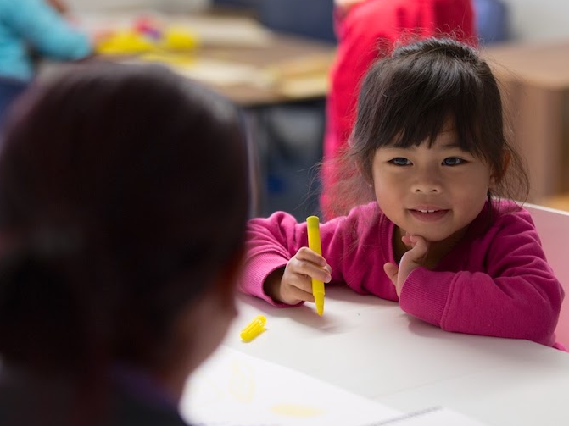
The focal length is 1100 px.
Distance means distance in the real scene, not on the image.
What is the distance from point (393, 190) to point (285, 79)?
2013 millimetres

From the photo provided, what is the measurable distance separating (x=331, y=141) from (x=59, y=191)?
1.81 meters

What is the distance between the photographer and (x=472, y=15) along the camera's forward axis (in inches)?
94.8

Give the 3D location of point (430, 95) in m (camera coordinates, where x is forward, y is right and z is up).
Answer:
(1.37, 0.18, 0.15)

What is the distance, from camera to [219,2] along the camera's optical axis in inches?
249

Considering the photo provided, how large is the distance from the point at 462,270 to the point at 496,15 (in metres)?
3.32

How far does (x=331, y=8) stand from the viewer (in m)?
5.23

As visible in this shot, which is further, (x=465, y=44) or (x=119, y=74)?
(x=465, y=44)

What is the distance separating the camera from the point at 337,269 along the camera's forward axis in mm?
1523

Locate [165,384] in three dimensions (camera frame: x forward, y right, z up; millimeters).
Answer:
(684, -73, -106)

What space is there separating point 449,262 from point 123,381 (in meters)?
0.86

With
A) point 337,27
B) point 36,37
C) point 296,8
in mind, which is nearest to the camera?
point 337,27

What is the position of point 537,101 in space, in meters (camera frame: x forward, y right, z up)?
(2.82, 0.65, 0.29)

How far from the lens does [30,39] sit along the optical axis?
136 inches

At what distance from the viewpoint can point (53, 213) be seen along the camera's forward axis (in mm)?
630

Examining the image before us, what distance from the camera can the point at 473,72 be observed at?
1.39 metres

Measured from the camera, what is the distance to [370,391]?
3.79 ft

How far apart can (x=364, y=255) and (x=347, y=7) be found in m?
1.06

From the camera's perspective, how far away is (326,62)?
3531 mm

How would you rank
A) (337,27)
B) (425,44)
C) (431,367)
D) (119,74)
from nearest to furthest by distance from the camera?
(119,74) → (431,367) → (425,44) → (337,27)

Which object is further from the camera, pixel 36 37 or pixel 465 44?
pixel 36 37

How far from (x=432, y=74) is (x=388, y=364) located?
15.2 inches

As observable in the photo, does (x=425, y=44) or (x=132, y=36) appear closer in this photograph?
(x=425, y=44)
